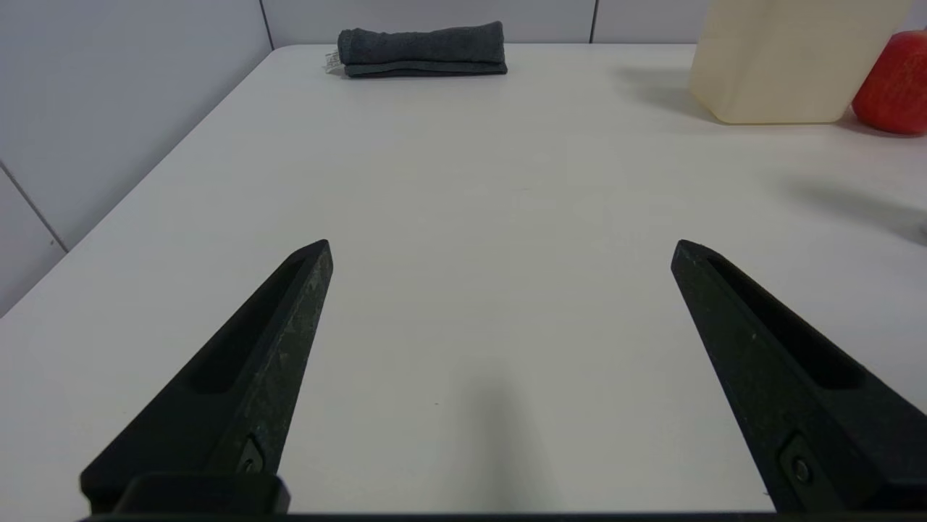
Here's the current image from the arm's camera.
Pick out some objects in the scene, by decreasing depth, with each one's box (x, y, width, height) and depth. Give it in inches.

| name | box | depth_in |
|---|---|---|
| dark gray folded towel | [337, 21, 170, 57] | 19.4 |
| red apple | [852, 30, 75, 105] | 14.6 |
| beige plastic container | [689, 0, 223, 124] | 14.4 |

